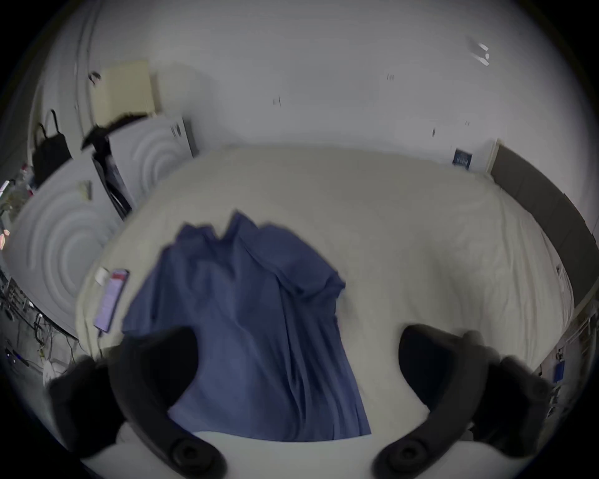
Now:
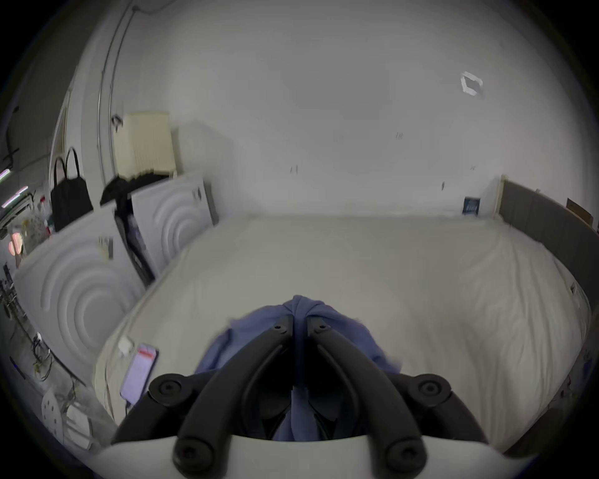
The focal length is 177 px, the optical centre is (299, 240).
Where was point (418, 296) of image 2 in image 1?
[394, 216]
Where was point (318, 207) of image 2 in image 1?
[300, 138]
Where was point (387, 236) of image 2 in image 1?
[368, 164]
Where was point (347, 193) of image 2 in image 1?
[331, 125]
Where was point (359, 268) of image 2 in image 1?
[333, 186]
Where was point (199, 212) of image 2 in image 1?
[178, 146]
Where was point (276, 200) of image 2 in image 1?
[257, 131]
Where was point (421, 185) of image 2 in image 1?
[411, 126]
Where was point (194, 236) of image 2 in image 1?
[173, 172]
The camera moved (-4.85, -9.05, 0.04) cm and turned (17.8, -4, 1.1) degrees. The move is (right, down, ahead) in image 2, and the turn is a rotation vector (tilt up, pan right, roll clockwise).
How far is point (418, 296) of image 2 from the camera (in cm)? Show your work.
In image 1: (394, 216)
Lens distortion: too large to triangulate
Depth ≈ 38.9 cm
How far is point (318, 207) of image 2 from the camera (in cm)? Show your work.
In image 1: (300, 138)
Lens distortion: too large to triangulate
Depth ≈ 111.5 cm
